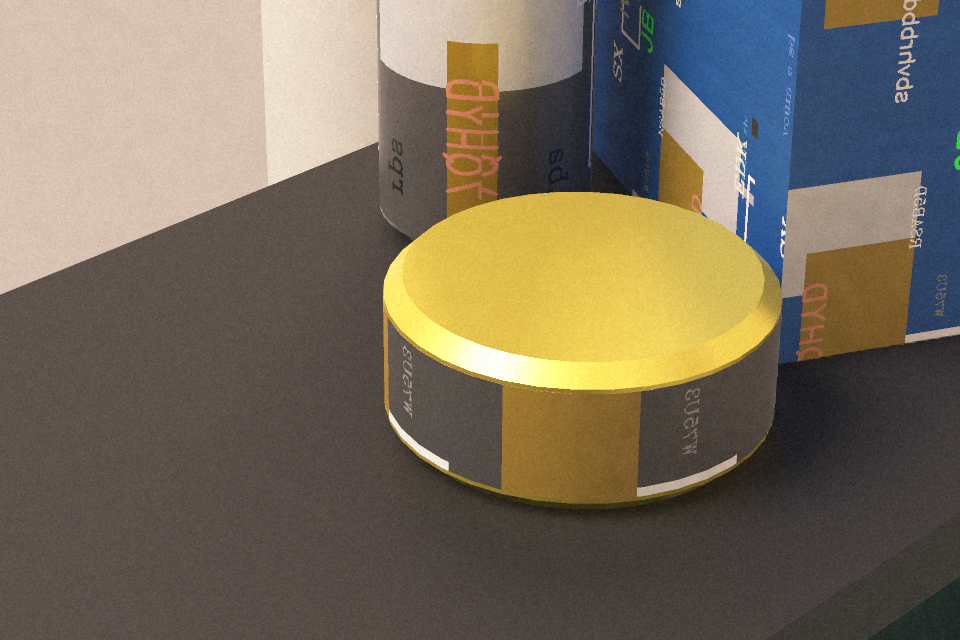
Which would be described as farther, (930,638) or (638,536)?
(930,638)

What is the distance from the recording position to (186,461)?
539 millimetres

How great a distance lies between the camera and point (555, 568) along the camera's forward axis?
0.51 metres

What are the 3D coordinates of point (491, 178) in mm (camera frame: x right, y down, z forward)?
(3, -34, 606)

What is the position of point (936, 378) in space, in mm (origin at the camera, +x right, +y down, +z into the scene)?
(103, 13, 571)

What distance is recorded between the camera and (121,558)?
19.97 inches

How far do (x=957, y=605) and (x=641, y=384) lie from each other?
0.39 meters

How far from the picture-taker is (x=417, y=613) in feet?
1.61

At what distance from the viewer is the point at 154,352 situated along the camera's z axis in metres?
0.58

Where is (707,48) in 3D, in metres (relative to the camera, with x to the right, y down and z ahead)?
(0.052, -0.063, 0.586)

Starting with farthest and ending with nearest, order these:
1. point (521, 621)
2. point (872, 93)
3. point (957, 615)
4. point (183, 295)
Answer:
point (957, 615) > point (183, 295) > point (872, 93) > point (521, 621)

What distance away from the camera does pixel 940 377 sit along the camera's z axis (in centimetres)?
57.1

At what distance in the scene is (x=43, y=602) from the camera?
49.4cm

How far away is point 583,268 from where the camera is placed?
541 millimetres

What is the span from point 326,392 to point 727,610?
0.12 metres

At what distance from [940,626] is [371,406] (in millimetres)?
373

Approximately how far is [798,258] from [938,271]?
3.6 centimetres

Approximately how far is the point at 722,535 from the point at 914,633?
387mm

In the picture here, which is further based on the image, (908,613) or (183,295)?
(908,613)

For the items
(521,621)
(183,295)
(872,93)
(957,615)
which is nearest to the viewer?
(521,621)

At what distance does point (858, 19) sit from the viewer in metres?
0.54

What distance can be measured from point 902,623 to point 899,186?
1.165 ft

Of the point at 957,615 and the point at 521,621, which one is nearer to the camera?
the point at 521,621
